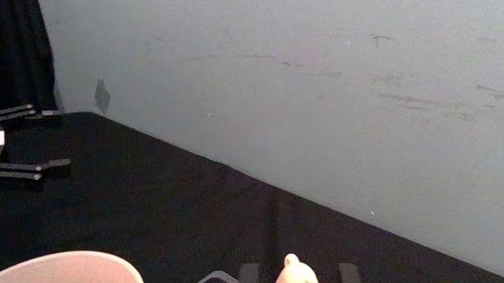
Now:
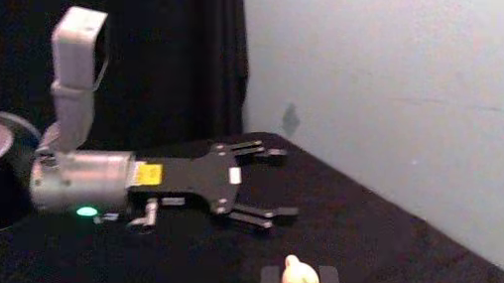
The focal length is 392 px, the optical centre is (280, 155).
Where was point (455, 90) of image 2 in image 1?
[227, 44]
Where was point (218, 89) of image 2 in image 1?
[17, 72]
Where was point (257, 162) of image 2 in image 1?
[31, 125]
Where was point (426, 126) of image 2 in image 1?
[212, 80]
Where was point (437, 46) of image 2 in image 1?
[206, 5]
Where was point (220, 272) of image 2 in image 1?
[14, 243]
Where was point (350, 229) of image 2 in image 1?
[156, 183]
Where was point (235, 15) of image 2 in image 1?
out of view
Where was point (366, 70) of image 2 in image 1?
[156, 34]
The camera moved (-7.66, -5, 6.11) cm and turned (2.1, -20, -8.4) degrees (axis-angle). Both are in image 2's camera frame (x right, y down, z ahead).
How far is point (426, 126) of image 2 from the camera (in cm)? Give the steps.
Match in image 1: (212, 80)
Lens distortion: small
Corrected for the turn = (212, 80) rotated by (-2.1, 20, 8.4) degrees = (360, 96)
Parallax in x = 360 - 426 = -66 px
Pixels from centre = 360 - 280 = 80 px
Depth = (focal length × move right - pixels from centre × move ahead) / parallax = (392 × (-7.66) - 80 × 6.11) / (-66) = (-3002.72 - 488.8) / (-66) = -3491.52 / (-66) = 52.9 cm
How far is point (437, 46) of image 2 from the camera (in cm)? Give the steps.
Match in image 1: (206, 5)
Lens distortion: small
Corrected for the turn = (206, 5) rotated by (-2.1, 20, 8.4) degrees = (365, 22)
Parallax in x = 365 - 437 = -72 px
Pixels from centre = 365 - 280 = 85 px
Depth = (focal length × move right - pixels from centre × move ahead) / parallax = (392 × (-7.66) - 85 × 6.11) / (-72) = (-3002.72 - 519.35) / (-72) = -3522.07 / (-72) = 48.9 cm
